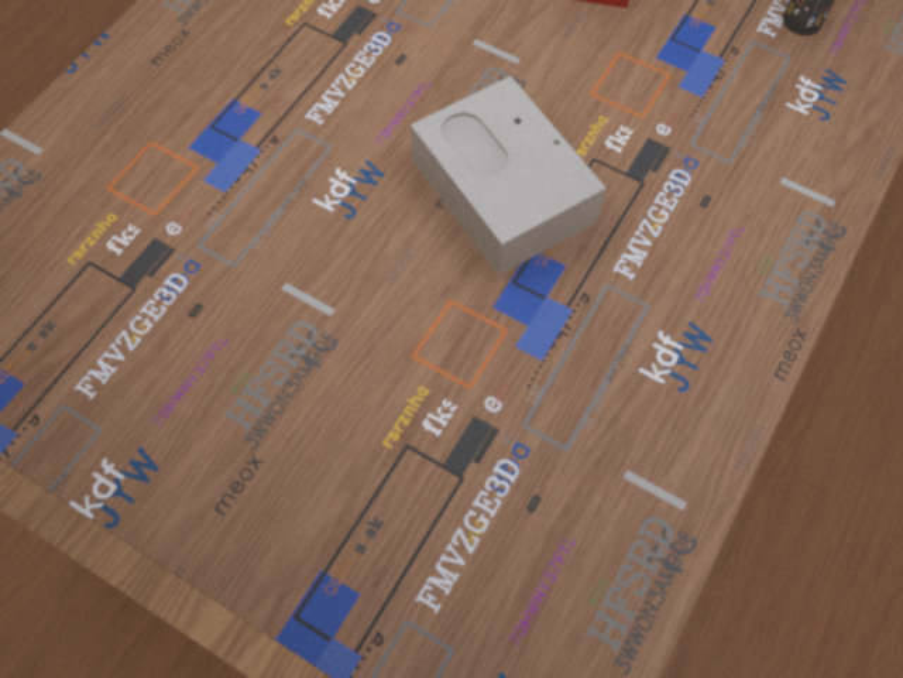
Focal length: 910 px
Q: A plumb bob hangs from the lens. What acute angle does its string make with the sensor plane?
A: 64°
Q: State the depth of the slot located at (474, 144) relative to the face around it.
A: 0.006 m
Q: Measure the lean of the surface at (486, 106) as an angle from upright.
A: 90°
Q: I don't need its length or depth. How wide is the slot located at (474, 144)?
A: 0.046 m
